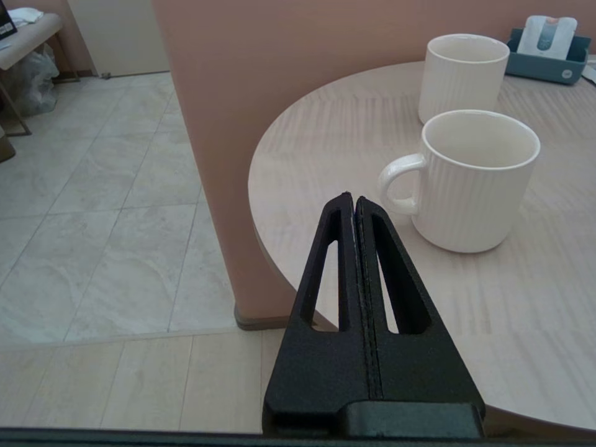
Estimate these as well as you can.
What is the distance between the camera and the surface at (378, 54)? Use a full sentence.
In this image, the depth of the surface at (378, 54) is roughly 63.7 centimeters.

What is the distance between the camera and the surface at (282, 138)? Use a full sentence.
In this image, the depth of the surface at (282, 138) is roughly 49.6 centimeters.

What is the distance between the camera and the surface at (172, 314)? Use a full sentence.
In this image, the depth of the surface at (172, 314) is roughly 112.3 centimeters.

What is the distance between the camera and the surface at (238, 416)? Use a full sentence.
In this image, the depth of the surface at (238, 416) is roughly 93.5 centimeters.

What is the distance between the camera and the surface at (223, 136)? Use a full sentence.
In this image, the depth of the surface at (223, 136) is roughly 72.1 centimeters.

